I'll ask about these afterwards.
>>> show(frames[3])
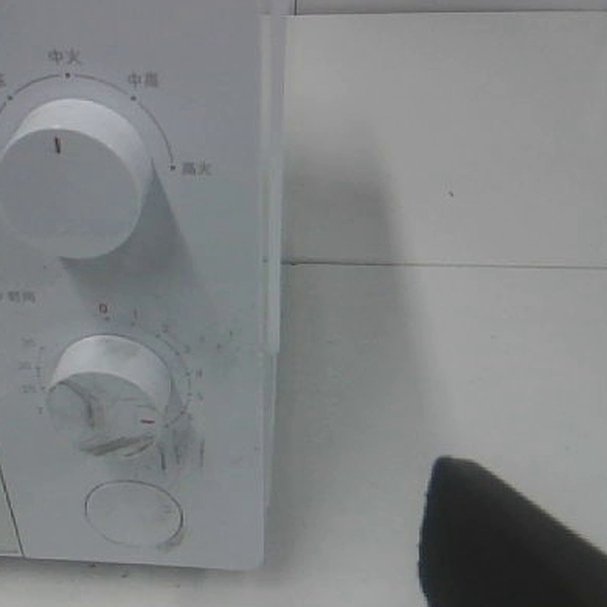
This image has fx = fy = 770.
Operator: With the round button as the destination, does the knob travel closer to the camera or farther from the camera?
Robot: Farther.
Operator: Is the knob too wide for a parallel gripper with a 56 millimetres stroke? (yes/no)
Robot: No.
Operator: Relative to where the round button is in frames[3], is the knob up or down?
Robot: Up.
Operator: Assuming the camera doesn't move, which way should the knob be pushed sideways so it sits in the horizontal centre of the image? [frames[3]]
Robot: Right.
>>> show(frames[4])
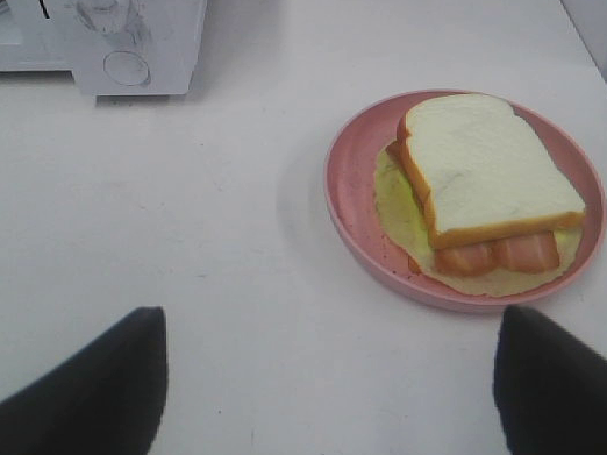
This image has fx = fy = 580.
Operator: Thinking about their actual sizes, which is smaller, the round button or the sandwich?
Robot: The round button.
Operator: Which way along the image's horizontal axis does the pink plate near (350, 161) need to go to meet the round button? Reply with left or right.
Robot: Left.
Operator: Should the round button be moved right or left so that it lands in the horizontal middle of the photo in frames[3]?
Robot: Right.
